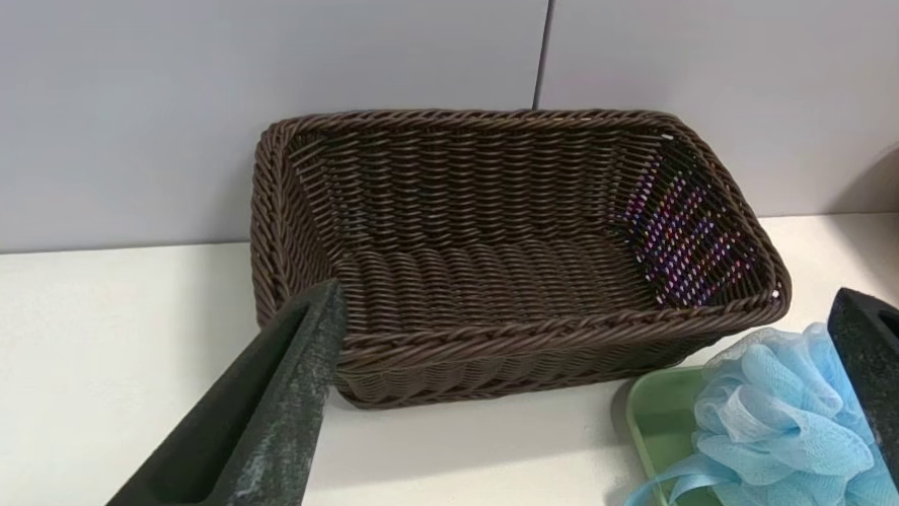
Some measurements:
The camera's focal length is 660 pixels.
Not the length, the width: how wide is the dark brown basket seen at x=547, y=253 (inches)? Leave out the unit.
7.4
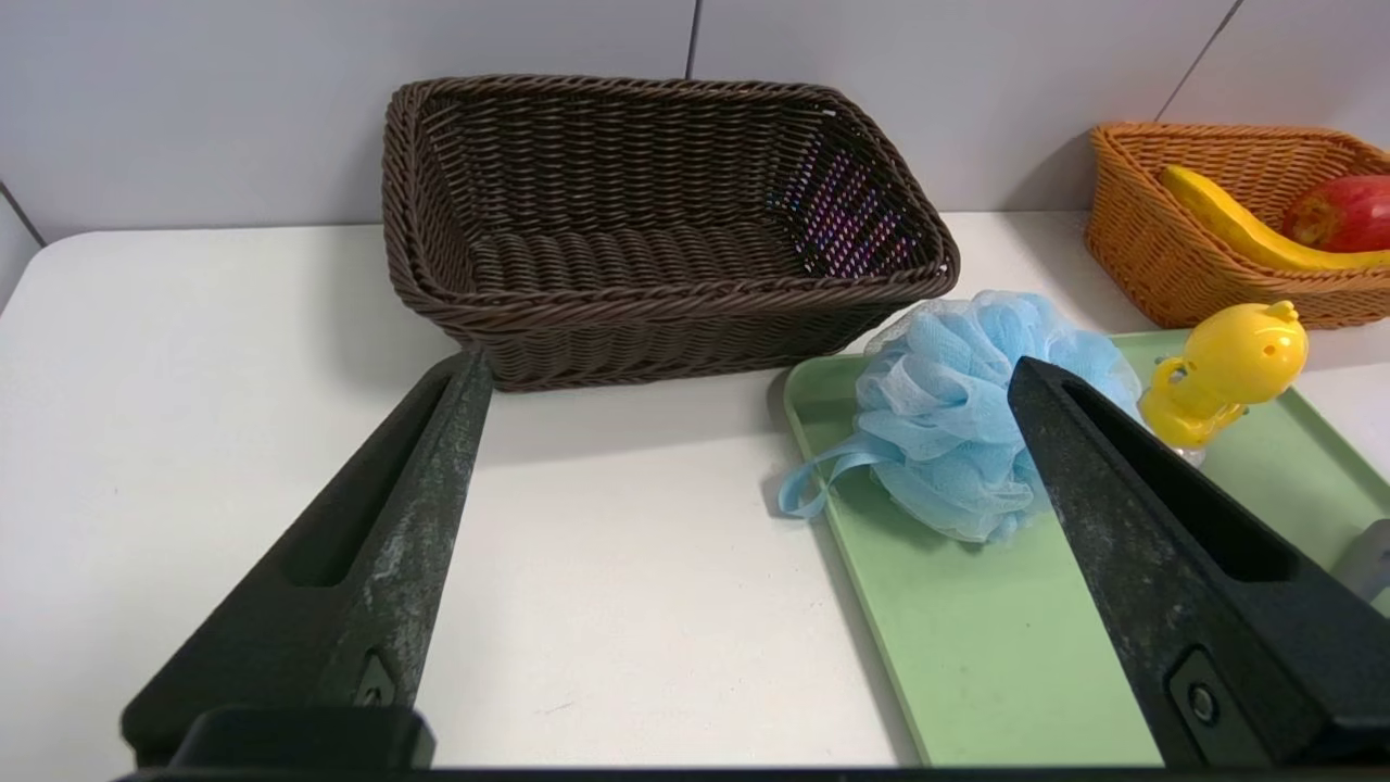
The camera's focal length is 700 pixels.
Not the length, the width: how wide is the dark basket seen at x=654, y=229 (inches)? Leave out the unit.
7.4
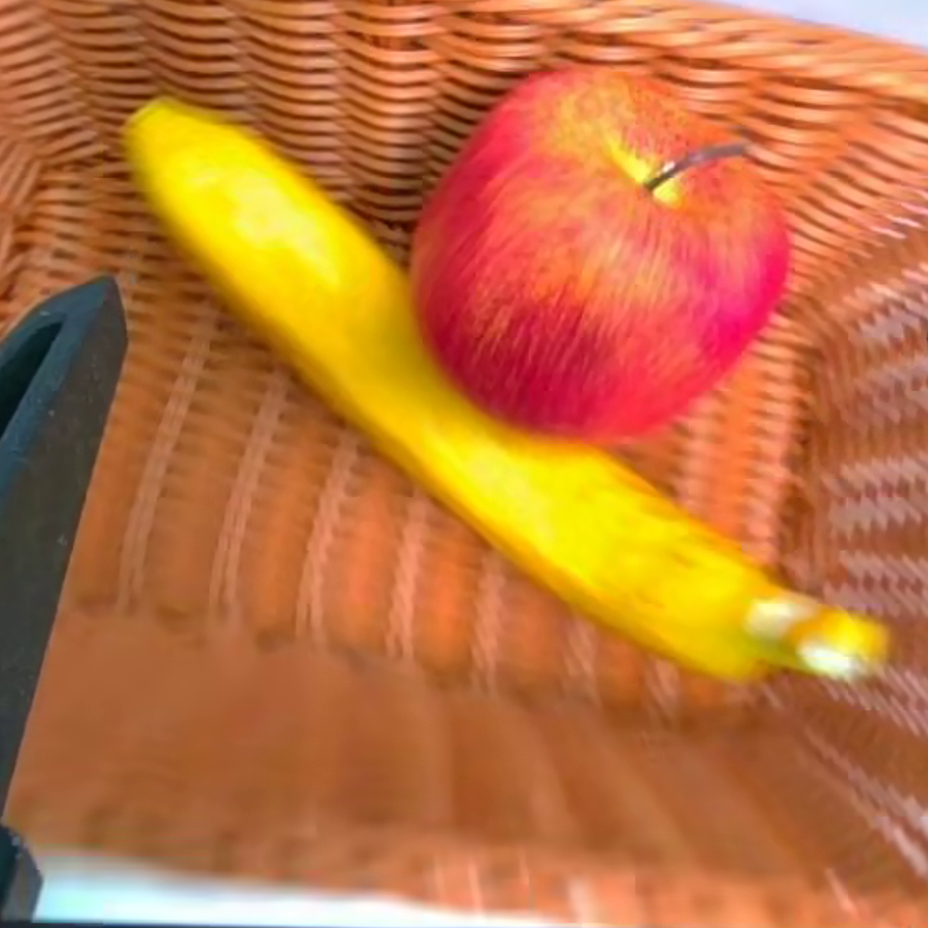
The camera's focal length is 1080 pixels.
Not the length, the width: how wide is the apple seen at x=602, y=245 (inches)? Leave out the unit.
3.0
